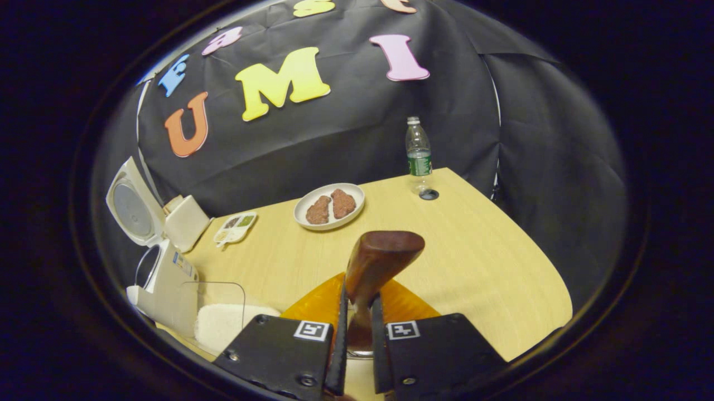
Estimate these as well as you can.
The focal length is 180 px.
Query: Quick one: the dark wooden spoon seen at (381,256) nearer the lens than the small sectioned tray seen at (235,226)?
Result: Yep.
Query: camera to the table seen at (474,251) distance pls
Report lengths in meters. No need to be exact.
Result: About 0.25 m from the camera.
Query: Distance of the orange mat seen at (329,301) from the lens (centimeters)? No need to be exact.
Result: The orange mat seen at (329,301) sits about 10 cm away.
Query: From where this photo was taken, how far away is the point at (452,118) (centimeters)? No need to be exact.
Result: Roughly 56 cm from the viewpoint.
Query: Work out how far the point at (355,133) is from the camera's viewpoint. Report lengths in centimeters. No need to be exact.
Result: Estimated at 57 cm.
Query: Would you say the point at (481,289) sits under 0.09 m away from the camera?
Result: Nope.
